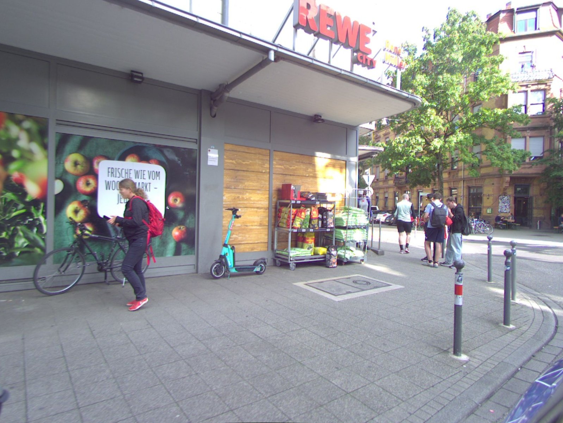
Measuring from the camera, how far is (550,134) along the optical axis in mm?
28588

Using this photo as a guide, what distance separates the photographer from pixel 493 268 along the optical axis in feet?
29.1

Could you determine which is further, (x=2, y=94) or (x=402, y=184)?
(x=402, y=184)

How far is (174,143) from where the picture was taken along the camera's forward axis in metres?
6.28

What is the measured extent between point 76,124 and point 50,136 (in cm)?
42

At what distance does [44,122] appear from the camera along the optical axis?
5.06m

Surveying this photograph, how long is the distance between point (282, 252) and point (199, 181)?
234 cm

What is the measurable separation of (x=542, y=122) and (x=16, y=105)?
34716 mm

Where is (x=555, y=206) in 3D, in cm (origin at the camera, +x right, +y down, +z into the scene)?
(2242, -40, 2966)

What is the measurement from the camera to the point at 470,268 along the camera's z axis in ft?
28.5

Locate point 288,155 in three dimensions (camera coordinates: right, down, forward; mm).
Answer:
(139, -1227, 7948)

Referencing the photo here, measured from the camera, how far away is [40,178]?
5064mm

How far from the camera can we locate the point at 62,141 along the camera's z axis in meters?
5.20

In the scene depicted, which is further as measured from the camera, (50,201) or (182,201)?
(182,201)

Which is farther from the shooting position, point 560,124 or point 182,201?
point 560,124

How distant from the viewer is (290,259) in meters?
7.31

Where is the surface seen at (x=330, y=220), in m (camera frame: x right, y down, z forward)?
(1.09, 0.20, 7.87)

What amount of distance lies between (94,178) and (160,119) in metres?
1.49

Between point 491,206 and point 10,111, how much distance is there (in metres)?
34.8

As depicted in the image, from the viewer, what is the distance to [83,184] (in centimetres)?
543

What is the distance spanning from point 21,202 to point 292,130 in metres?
5.32

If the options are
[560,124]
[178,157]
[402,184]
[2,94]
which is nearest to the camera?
[2,94]

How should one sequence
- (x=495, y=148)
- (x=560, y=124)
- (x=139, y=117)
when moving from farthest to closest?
(x=560, y=124), (x=495, y=148), (x=139, y=117)
